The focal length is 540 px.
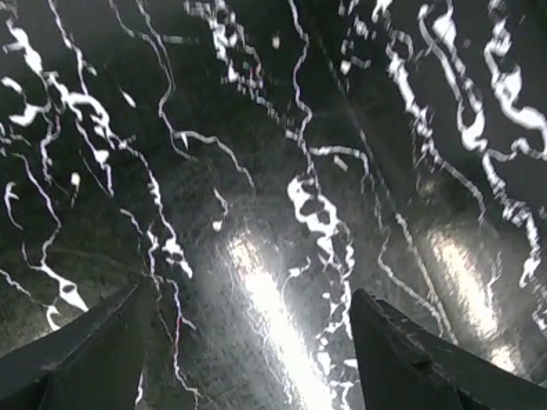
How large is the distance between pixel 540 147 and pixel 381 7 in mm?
150

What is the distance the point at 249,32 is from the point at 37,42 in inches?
5.16

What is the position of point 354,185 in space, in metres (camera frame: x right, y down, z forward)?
(0.053, -0.012, 0.359)

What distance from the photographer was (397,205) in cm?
36.3

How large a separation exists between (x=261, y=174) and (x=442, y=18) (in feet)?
0.56

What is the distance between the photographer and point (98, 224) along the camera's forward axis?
32.2cm

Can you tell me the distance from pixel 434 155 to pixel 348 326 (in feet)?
0.43

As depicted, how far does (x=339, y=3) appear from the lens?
370mm

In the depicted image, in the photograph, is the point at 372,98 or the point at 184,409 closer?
the point at 184,409

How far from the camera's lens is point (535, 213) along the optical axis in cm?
38.4

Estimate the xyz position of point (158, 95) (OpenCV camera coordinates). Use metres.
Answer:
(-0.072, -0.068, 0.338)

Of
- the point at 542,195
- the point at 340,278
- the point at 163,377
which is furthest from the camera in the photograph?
the point at 542,195

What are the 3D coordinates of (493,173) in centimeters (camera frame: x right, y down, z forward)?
(15.3, -2.2, 38.0)

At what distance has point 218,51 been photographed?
1.146 ft

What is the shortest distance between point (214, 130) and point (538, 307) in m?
0.25

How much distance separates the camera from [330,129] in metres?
0.36

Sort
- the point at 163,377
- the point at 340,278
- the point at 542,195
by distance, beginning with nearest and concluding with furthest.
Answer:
the point at 163,377
the point at 340,278
the point at 542,195

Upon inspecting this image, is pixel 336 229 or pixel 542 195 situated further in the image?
pixel 542 195

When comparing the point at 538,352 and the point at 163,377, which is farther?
the point at 538,352

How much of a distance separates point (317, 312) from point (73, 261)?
0.15m

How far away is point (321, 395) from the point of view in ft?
1.11

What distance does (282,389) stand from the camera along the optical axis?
0.34 metres

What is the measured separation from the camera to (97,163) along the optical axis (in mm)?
326
